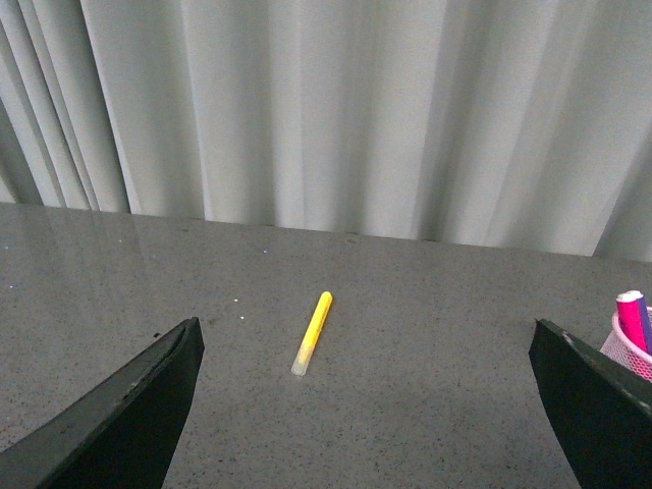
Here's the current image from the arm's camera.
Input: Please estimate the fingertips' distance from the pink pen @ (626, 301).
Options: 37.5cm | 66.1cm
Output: 37.5cm
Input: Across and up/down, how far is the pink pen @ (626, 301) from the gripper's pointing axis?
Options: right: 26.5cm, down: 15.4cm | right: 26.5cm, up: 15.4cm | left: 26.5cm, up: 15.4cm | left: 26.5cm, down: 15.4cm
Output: right: 26.5cm, down: 15.4cm
